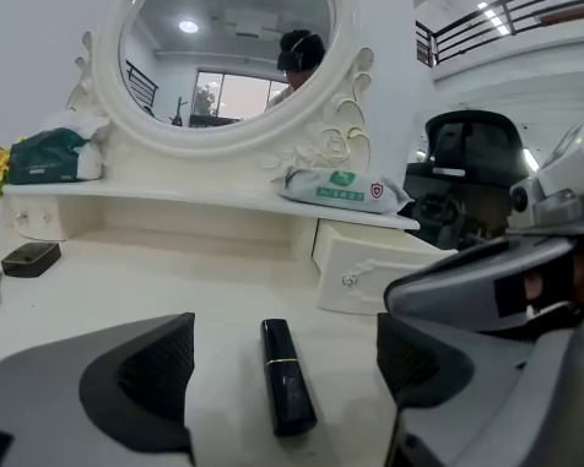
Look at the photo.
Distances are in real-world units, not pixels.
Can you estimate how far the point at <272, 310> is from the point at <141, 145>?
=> 340mm.
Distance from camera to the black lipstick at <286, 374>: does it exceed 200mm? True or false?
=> False.
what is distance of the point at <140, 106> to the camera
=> 243mm.
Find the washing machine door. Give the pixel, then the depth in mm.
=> No washing machine door visible.
